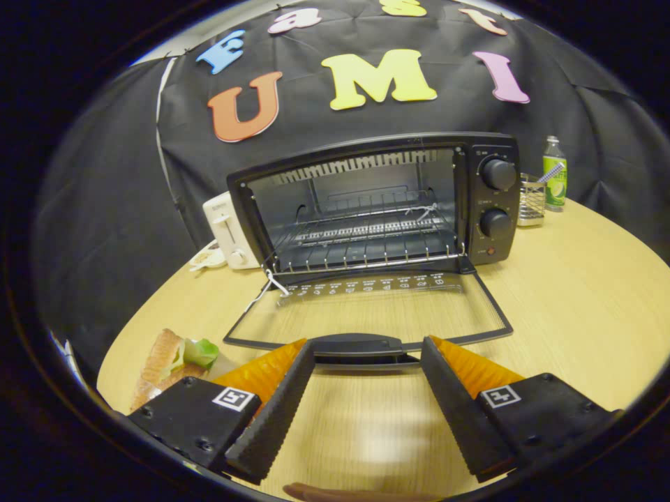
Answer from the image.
When you look at this photo, can you tell me which of the two, the white toaster at pixel (227,231) or the black toaster oven at pixel (495,202), is positioned farther away from the camera that took it? Reply in plain English.
Answer: the white toaster
Check the photo: how much farther is point (242,134) than point (320,399)? Reply in plain English.
Answer: The gap is 48.9 cm.
Which is closer: point (293,104), point (507,184)? Reply in plain English.
Answer: Point (507,184) is nearer.
For my depth test, please say which of point (382,264) and point (258,341) is the farther object. Reply in plain English.
Answer: Point (382,264), I'd say.
If you measured straight from point (320,399) to the black toaster oven at pixel (495,202) with a ruler, what would you get? Reply in plain English.
Answer: 28.2 cm
Estimate the distance between the camera and point (310,104). Reply in plain English.
Answer: 56.7 cm from the camera.
